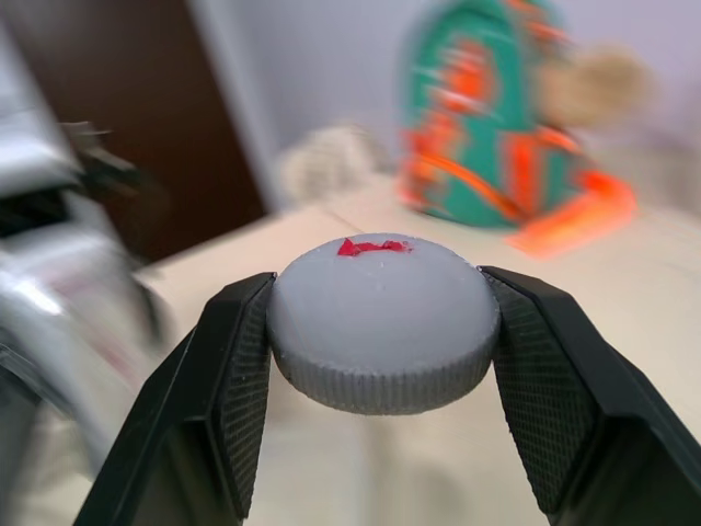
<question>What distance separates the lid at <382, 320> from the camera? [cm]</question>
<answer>8.1 centimeters</answer>
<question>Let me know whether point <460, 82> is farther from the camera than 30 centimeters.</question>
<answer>yes</answer>
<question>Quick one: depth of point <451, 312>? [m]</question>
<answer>0.083 meters</answer>
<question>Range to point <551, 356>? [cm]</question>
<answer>6.7 centimeters</answer>
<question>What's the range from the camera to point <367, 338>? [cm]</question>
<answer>7.9 centimeters</answer>
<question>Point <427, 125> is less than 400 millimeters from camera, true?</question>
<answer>no</answer>
